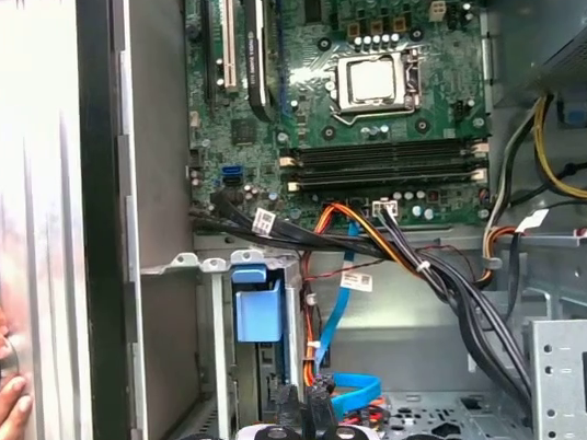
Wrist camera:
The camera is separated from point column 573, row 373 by 202mm.
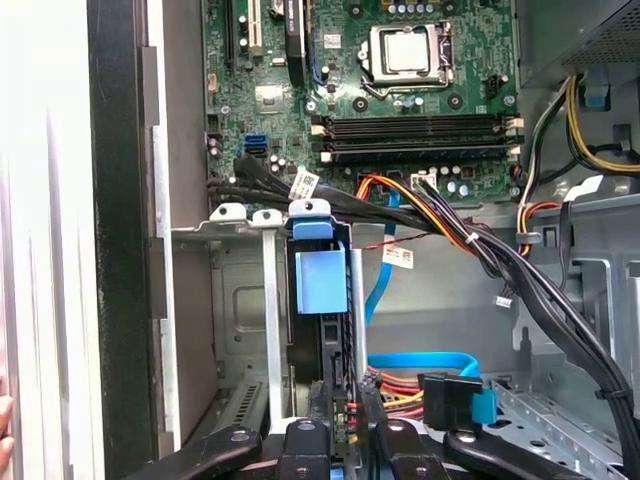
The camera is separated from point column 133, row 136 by 149mm.
